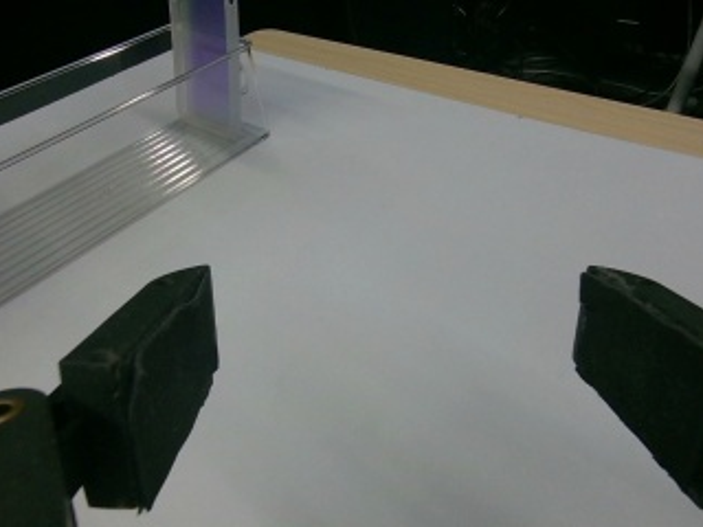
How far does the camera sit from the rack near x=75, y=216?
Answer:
32.9 centimeters
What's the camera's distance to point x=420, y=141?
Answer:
35.4 centimeters
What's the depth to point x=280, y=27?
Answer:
142.1 centimeters
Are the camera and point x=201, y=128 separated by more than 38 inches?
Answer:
no
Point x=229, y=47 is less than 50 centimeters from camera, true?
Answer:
yes
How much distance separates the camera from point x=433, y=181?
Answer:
31.8 centimeters
